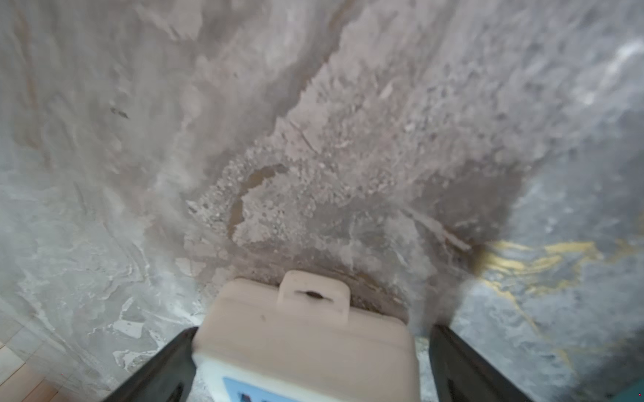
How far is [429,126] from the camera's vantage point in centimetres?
5.7

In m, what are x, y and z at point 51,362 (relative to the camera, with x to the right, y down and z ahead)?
(-0.327, 0.183, 0.291)

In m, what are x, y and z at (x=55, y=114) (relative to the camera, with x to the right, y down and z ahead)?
(-0.087, -0.026, 0.079)

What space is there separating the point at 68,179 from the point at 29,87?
0.110ft

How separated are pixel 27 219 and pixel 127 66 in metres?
0.117

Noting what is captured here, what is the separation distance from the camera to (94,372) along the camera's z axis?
0.267m

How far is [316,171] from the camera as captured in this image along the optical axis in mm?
69

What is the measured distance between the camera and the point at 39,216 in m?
0.115

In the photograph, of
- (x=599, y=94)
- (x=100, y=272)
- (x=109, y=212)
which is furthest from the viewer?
(x=100, y=272)

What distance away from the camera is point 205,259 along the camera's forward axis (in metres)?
0.104

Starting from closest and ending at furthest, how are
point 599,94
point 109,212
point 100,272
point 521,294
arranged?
point 599,94 < point 521,294 < point 109,212 < point 100,272

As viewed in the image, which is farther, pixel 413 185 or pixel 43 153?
pixel 43 153

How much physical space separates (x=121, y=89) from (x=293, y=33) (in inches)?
2.08

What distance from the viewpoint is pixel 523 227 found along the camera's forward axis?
6.5 centimetres

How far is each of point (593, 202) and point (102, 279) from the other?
0.205m

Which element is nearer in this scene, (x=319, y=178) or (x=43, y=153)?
(x=319, y=178)

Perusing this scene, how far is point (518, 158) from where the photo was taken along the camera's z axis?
0.185ft

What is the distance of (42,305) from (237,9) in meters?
0.261

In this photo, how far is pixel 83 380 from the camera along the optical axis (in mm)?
306

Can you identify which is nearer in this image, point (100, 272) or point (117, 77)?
point (117, 77)

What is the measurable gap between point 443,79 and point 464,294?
0.064m

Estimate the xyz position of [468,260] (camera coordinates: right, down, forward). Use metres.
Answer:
(0.044, 0.017, 0.074)

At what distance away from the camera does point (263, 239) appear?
0.293 ft
